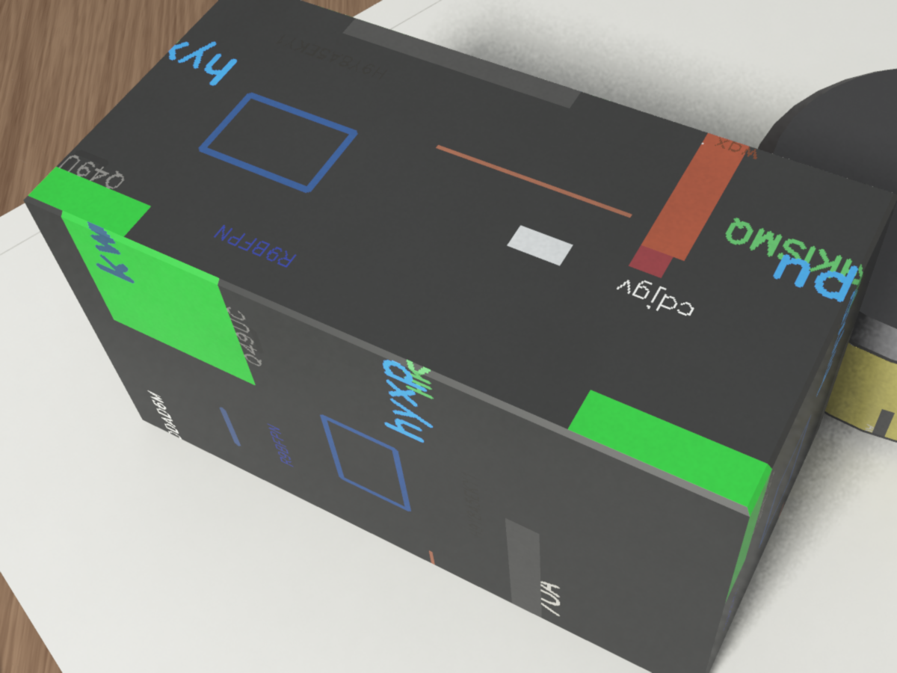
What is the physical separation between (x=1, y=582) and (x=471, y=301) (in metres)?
0.683

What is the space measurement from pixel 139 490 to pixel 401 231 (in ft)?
0.327

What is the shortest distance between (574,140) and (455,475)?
61mm

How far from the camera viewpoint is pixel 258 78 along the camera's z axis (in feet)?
0.727

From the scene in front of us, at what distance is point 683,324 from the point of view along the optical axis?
0.182 meters

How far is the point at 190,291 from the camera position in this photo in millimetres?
202

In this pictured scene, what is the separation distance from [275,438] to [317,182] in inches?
2.22

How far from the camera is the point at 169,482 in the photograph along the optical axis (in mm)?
260

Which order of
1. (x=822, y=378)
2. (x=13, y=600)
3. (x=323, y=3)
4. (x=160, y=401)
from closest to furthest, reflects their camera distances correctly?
(x=822, y=378)
(x=160, y=401)
(x=13, y=600)
(x=323, y=3)

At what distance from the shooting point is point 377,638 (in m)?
0.236

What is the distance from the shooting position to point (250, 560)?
248 millimetres

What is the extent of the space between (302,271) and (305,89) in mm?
43

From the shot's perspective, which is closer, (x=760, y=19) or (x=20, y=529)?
(x=20, y=529)

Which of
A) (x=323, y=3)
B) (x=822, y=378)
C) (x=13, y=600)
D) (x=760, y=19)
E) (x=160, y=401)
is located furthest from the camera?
(x=323, y=3)

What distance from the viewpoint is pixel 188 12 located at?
1.102 meters

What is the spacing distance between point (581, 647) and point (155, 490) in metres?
0.097

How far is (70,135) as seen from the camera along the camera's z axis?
1.019 m

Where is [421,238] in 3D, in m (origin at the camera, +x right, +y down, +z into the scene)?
(-0.004, -0.016, 0.196)

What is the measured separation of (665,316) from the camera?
0.602 feet

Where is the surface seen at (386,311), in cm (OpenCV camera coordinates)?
(-1.0, -0.4, 18.8)

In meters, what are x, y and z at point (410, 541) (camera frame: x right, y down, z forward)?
(-0.008, 0.041, 0.240)

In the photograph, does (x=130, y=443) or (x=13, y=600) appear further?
(x=13, y=600)
